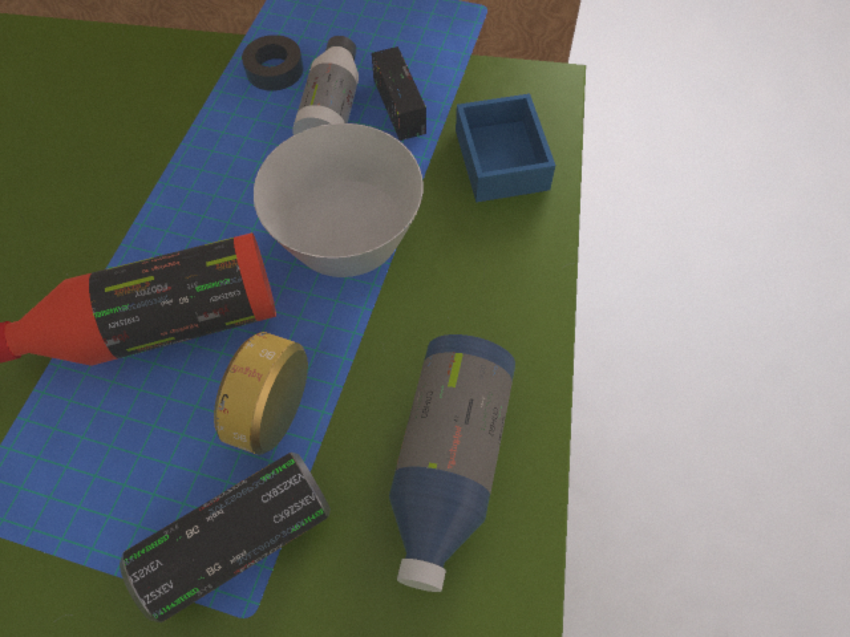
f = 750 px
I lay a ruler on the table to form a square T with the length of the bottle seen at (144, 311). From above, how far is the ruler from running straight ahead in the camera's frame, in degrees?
17

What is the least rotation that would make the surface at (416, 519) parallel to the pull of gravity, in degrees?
50

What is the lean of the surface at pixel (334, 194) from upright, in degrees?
90

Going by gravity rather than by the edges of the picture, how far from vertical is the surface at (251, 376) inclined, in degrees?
84

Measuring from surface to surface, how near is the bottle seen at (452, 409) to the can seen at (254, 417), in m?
0.09

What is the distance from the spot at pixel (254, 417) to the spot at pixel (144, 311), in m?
0.13

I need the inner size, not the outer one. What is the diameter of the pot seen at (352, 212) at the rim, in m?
0.14

